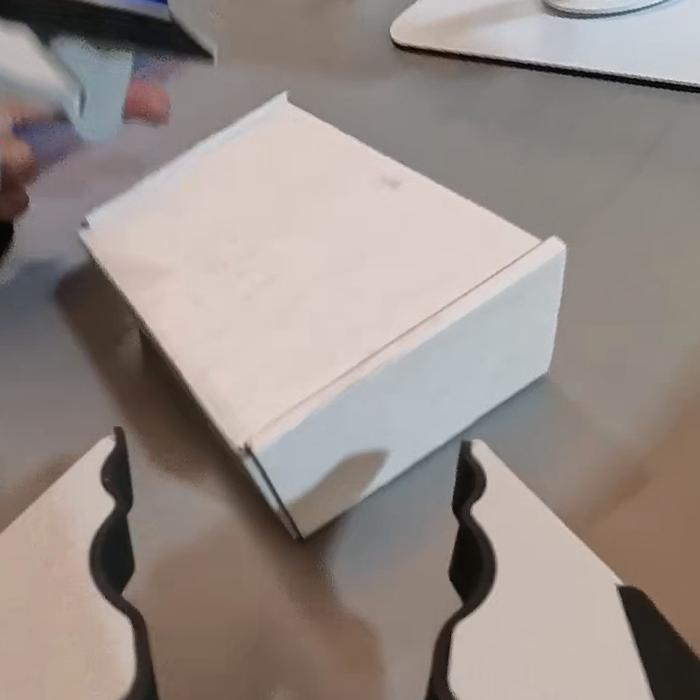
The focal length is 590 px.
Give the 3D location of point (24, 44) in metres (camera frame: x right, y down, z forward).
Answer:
(-0.107, -0.095, 0.211)

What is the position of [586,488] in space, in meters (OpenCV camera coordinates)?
(0.072, 0.044, 0.182)

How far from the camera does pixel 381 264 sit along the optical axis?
190mm

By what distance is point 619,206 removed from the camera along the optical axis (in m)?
0.27

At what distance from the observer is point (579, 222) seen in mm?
269

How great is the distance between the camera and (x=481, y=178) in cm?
30.5

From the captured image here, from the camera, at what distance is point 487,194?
0.30 meters

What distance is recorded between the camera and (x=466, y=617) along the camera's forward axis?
77 mm

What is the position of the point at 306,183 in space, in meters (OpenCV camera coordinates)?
(-0.017, -0.055, 0.229)

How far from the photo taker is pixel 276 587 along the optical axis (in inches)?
6.92

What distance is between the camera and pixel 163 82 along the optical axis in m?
0.47

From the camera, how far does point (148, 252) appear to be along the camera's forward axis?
22.3cm
